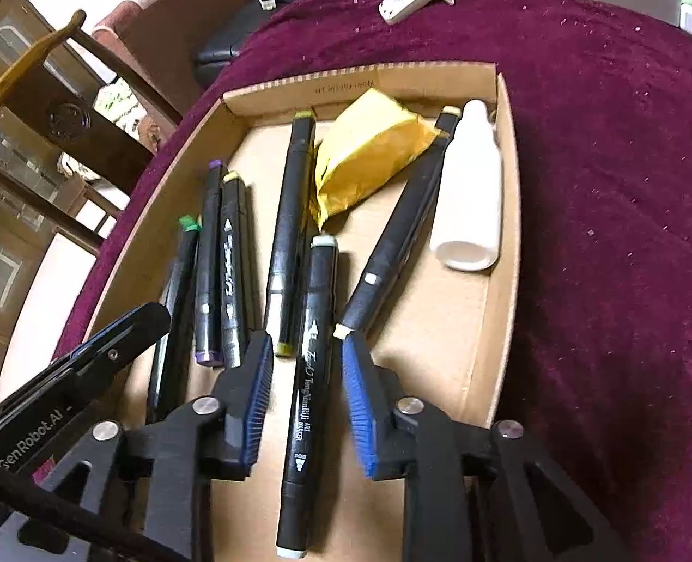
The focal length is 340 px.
Of the pair the surface at (38, 317) and the surface at (99, 316), the one farther out is the surface at (38, 317).
In camera coordinates, the surface at (24, 314) has a depth of 1621 millimeters.
Measured from the camera, the closer of the surface at (256, 11) and the surface at (65, 273) is the surface at (256, 11).
